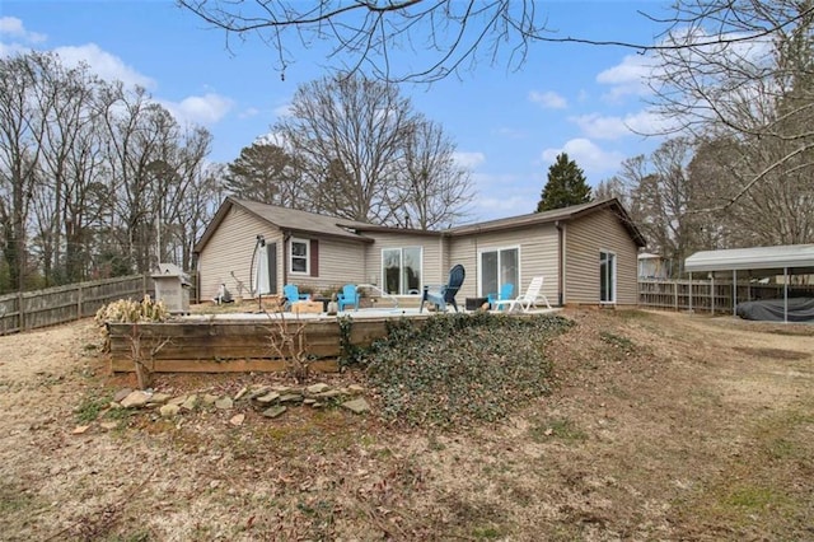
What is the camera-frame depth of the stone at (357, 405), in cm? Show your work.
Edges: (345, 408), (368, 402)
Physical span parallel to the image plane ≈ 22.6 cm
Span in pixels = √((368 − 345)² + (408 − 402)²) = 24 px
Focal length ≈ 440 px
Depth = focal length × physical span ÷ span in pixels = 440 × 22.6 ÷ 24 = 414.3 cm
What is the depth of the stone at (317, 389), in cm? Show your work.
Edges: (306, 393), (329, 385)
Physical span parallel to the image plane ≈ 24.4 cm
Span in pixels = √((329 − 306)² + (393 − 385)²) = 24 px
Depth = focal length × physical span ÷ span in pixels = 440 × 24.4 ÷ 24 = 447.3 cm
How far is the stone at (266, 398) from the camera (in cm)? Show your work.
Edges: (258, 403), (279, 394)
Physical span parallel to the image plane ≈ 21.1 cm
Span in pixels = √((279 − 258)² + (403 − 394)²) = 23 px
Depth = focal length × physical span ÷ span in pixels = 440 × 21.1 ÷ 23 = 403.7 cm
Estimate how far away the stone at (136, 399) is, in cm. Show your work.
Edges: (121, 401), (149, 400)
Physical span parallel to the image plane ≈ 27.6 cm
Span in pixels = √((149 − 121)² + (401 − 400)²) = 28 px
Depth = focal length × physical span ÷ span in pixels = 440 × 27.6 ÷ 28 = 433.7 cm
